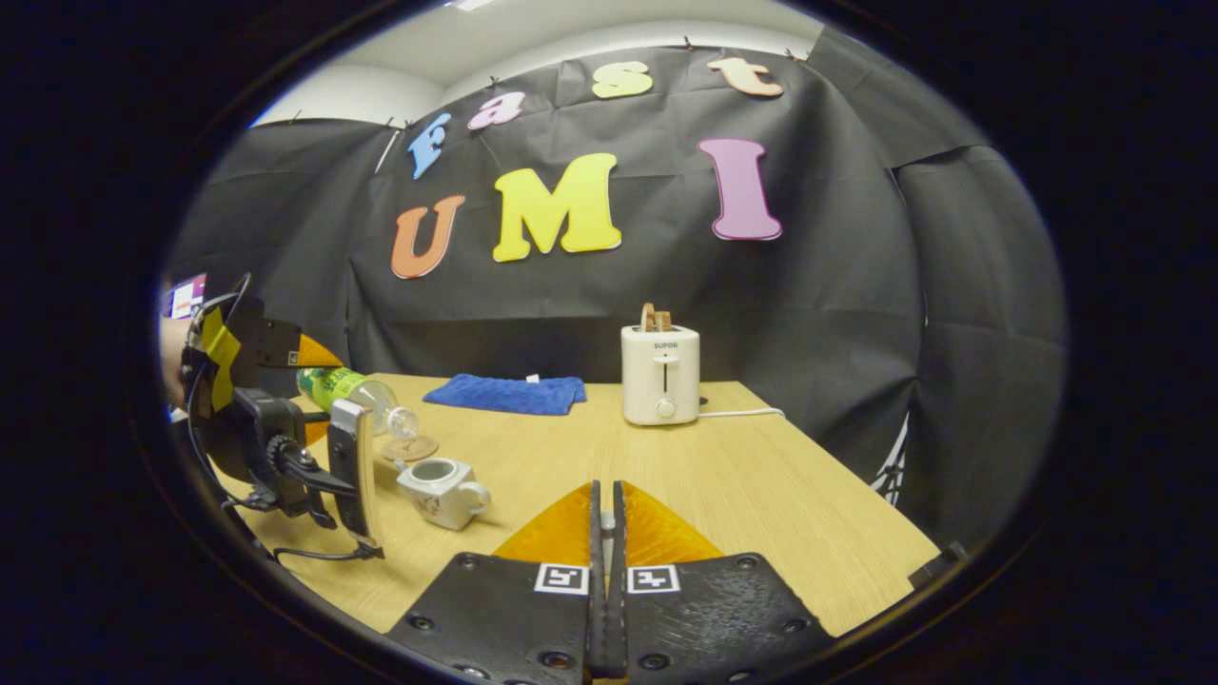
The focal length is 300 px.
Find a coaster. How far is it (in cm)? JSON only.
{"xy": [416, 448], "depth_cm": 35.0}
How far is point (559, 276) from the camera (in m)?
0.719
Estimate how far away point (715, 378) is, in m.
0.703
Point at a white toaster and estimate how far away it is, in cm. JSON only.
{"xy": [661, 355], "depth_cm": 45.3}
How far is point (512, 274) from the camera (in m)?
0.746
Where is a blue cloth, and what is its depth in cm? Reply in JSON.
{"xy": [543, 398], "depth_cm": 60.9}
